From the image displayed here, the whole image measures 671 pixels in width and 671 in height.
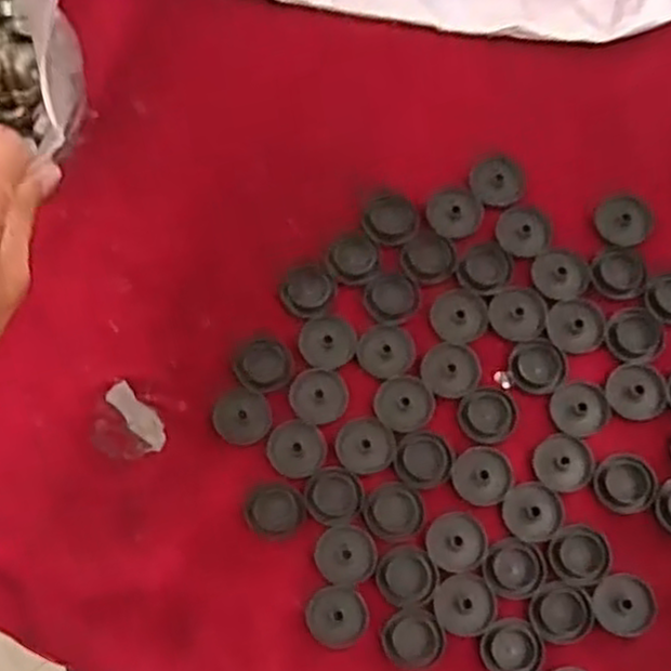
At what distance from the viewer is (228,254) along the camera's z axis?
20.10 inches

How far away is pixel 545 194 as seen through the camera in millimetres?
530

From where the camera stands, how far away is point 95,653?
0.411 meters

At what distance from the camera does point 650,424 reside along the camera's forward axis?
0.470 meters

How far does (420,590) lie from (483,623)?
0.038 meters

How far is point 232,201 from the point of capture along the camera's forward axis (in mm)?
525

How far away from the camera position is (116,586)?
0.424m

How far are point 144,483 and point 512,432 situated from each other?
21.3 cm

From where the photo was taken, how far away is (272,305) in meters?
0.497

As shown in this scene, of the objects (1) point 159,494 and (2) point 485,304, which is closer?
(1) point 159,494

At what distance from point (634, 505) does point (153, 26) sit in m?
0.422

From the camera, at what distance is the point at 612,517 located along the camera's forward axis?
0.448m

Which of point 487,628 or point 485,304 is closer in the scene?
point 487,628

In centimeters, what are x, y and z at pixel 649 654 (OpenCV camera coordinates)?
(16.9, 17.2, 41.9)

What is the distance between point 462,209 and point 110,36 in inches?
9.96

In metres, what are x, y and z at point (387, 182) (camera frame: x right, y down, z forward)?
(0.030, -0.087, 0.530)

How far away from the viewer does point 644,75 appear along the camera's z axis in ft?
1.837

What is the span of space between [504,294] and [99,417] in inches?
9.85

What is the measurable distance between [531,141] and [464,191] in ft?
0.179

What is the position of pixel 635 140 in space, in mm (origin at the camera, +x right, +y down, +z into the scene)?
(180, -111, 544)
